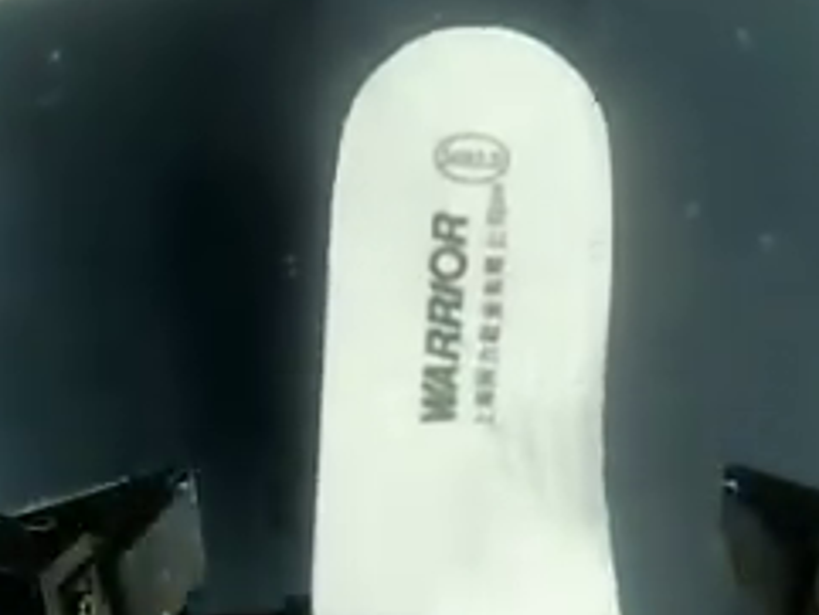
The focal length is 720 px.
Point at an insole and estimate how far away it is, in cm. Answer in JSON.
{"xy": [467, 535], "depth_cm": 17.0}
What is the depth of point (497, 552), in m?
0.17
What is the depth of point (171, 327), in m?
0.33
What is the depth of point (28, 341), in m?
0.34
